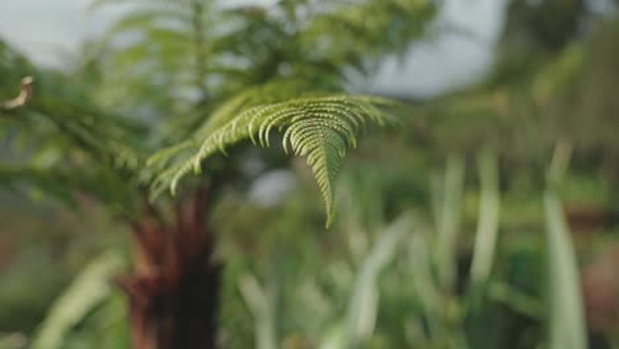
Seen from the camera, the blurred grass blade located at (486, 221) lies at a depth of 2.66 m.
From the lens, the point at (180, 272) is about 1.93 m away.
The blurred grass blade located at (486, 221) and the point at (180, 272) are 0.97 m apart.
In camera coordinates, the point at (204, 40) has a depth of 1.97 m.
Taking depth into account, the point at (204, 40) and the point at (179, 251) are 0.37 m apart.
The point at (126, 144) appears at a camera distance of 1.74 m.
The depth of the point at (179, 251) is 1.93 m.
